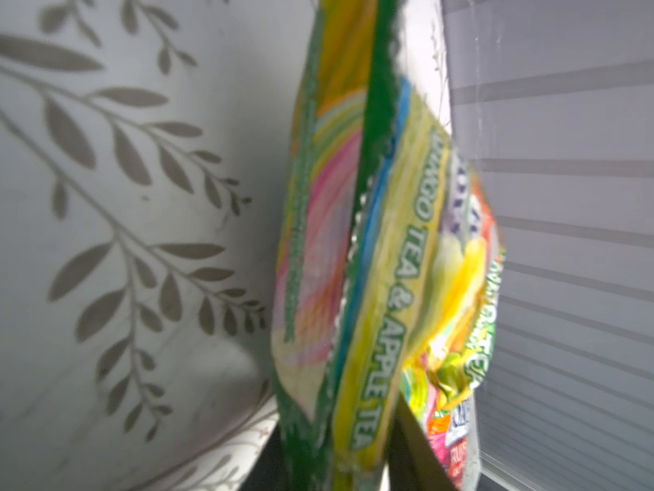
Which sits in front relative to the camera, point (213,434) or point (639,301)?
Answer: point (213,434)
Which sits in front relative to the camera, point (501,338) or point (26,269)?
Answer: point (26,269)
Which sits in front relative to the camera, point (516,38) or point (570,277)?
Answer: point (516,38)
